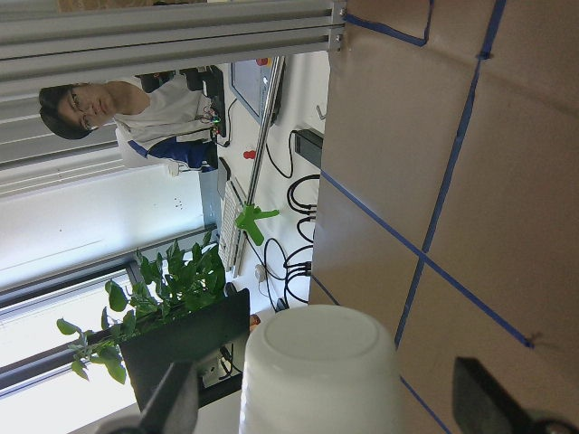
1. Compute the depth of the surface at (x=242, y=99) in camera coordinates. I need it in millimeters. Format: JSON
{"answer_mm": 1005}
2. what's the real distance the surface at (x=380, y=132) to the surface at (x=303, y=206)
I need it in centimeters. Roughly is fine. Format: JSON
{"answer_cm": 32}
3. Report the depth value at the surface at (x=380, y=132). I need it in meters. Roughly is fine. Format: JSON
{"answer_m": 0.55}
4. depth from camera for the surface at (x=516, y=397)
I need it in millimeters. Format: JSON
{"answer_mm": 479}
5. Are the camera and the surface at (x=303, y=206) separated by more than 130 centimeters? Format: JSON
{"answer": false}
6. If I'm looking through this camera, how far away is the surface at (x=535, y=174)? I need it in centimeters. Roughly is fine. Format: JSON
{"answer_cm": 38}
